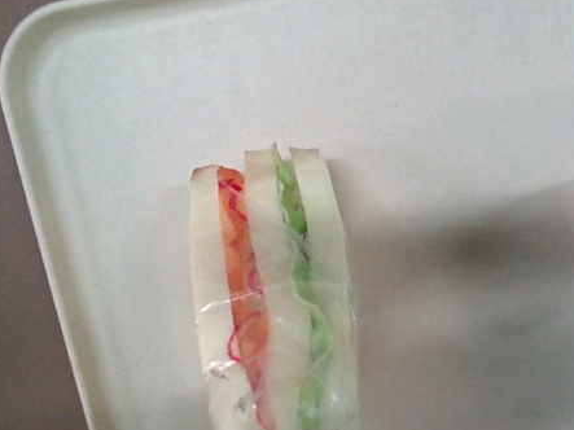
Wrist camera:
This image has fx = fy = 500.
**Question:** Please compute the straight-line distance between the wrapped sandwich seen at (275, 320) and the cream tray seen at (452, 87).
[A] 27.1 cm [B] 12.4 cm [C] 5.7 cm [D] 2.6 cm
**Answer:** B

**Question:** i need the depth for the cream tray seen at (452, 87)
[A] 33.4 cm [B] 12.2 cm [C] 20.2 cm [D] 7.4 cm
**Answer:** C

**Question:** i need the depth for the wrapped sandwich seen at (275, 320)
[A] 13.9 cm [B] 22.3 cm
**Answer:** A

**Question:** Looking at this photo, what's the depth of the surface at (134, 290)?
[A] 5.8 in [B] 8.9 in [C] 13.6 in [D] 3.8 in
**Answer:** B

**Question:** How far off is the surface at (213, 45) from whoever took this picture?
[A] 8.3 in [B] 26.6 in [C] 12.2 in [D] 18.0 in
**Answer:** A

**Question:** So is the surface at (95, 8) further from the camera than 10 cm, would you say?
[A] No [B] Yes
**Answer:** B

